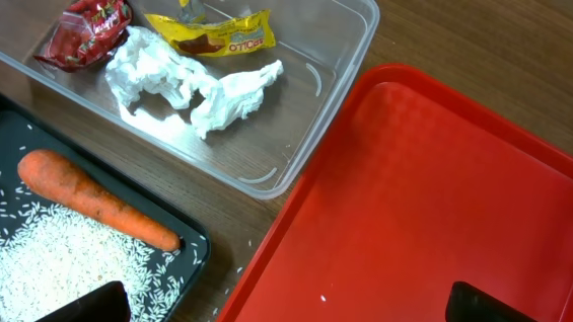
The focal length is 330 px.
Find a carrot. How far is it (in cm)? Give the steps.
Pixel: (52, 176)
Endpoints: (22, 160), (179, 247)
Span in pixels = √((179 − 22)² + (247 − 160)²) = 179 px
True span ≈ 15.0 cm
Distance = focal length × true span ÷ span in pixels = 330 × 15.0 ÷ 179 = 27.7 cm
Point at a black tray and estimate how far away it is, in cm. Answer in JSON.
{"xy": [0, 123], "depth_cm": 31.7}
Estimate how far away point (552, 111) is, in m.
0.364
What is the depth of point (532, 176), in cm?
34.3
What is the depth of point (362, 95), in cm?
34.6
